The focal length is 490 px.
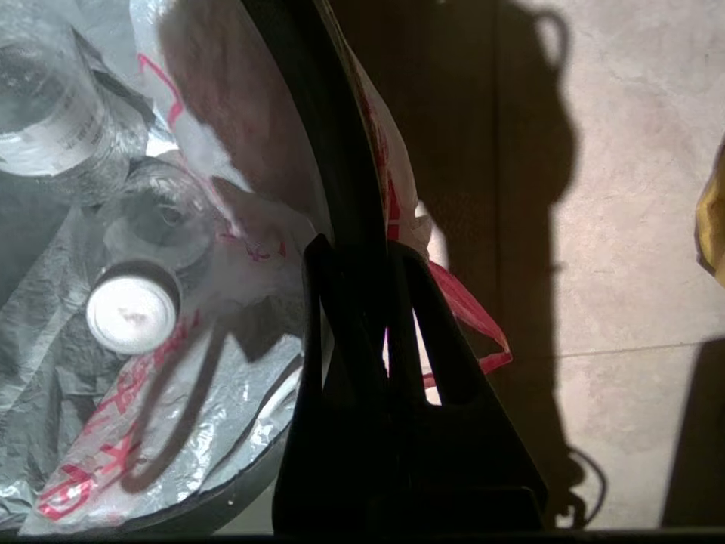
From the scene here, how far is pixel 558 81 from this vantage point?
0.367 metres

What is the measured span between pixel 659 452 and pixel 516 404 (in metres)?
0.163

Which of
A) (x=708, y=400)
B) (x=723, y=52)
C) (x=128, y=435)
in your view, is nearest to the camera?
(x=128, y=435)

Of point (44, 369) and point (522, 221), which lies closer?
point (44, 369)

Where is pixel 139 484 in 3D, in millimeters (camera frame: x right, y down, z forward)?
(-80, 76, 169)

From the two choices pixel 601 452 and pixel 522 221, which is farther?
pixel 601 452

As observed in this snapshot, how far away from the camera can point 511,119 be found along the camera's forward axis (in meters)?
0.379

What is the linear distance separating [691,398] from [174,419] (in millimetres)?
506

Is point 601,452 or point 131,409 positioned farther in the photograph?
point 601,452

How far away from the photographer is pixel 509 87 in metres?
0.369

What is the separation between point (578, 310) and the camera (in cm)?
45.2

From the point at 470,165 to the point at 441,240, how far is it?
6.9 centimetres

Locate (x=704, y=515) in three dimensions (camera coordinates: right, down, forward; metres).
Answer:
(0.378, 0.271, 0.560)

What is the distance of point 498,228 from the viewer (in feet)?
1.372

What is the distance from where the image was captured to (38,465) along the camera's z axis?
175 mm

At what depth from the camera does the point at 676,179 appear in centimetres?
39.8

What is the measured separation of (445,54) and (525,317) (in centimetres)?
24.0

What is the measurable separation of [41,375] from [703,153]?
1.510ft

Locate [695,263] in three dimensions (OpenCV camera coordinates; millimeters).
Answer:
(282, -7, 430)

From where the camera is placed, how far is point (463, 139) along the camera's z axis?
0.386 m

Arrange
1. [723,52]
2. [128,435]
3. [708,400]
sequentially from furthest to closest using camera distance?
[708,400] → [723,52] → [128,435]

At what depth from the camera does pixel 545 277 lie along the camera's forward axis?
438 millimetres

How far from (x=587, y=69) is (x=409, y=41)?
0.431 ft
